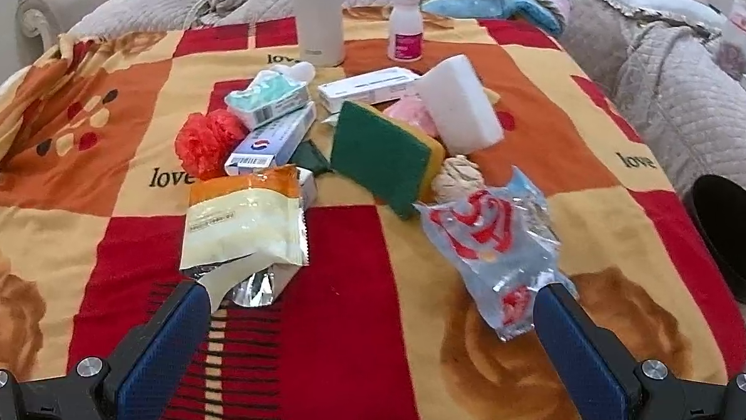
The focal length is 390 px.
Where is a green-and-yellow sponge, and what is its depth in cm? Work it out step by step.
Pixel: (384, 157)
Edge pixels: (362, 187), (406, 121)
Span in pixels = √((406 − 362)² + (187 − 121)²) = 79 px
True span ≈ 7.0 cm
Depth = focal length × true span / span in pixels = 390 × 7.0 / 79 = 34.6 cm
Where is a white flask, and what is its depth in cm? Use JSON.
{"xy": [317, 4], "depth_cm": 45.5}
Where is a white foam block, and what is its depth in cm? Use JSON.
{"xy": [458, 104], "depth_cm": 33.9}
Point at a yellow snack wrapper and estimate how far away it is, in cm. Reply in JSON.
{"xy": [245, 229], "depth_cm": 24.8}
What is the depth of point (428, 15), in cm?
66.4
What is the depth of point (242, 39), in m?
0.594
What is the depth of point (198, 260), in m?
0.251
